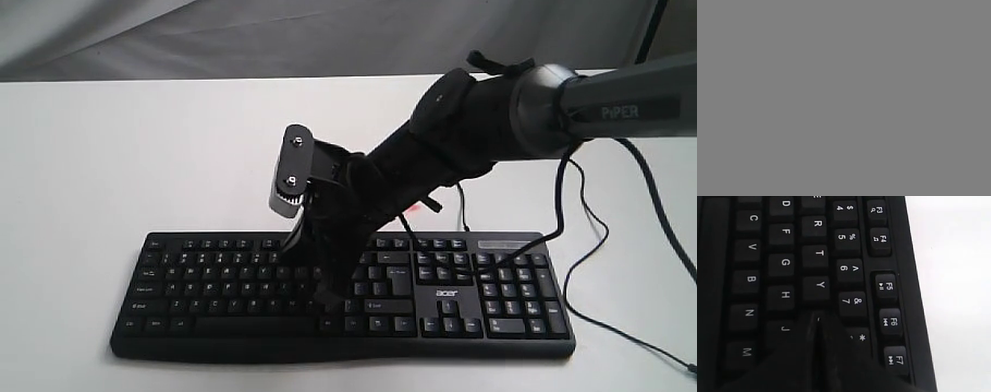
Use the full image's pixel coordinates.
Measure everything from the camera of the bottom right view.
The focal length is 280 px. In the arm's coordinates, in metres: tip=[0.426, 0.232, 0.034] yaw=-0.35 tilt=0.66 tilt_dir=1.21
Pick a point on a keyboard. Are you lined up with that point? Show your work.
Keyboard: at (786, 232)
Where the gripper would land if lowered straight down: (815, 347)
Error right in the picture ~ -0.017 m
Error up in the picture ~ 0.064 m
Picture right, in the arm's axes = (cos(yaw), sin(yaw)) = (cos(-0.35), sin(-0.35)) = (0.939, -0.343)
Picture up, in the arm's axes = (-sin(yaw), cos(yaw)) = (0.343, 0.939)
Move = error right * picture right + error up * picture up = -0.017 * (0.939, -0.343) + 0.064 * (0.343, 0.939) = (0.006, 0.066) m
Target = tip + move = (0.426, 0.232) + (0.006, 0.066) = (0.432, 0.298) m
Length of the move = sqrt(0.006**2 + 0.066**2) = 0.066 m
Lined up (within 0.02 m)? 0.066 >= 0.02, so no
